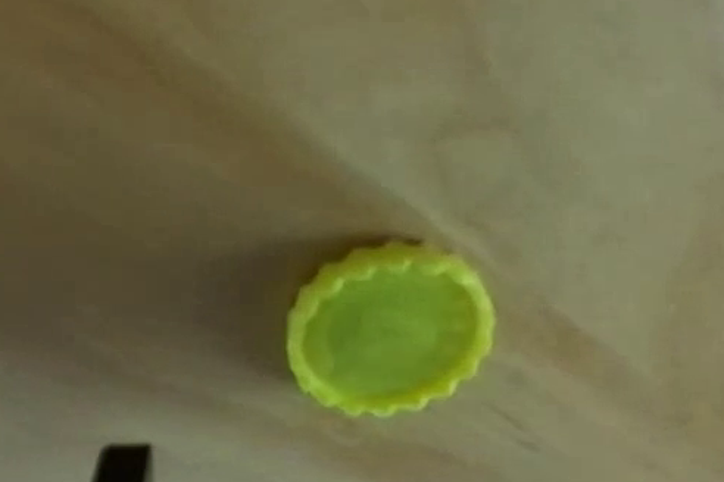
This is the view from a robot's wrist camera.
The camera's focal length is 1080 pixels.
Across, is the yellow disc bigger than 0.013 meters?

Yes

Give the depth of the yellow disc relative to the camera.

Roughly 0.166 meters

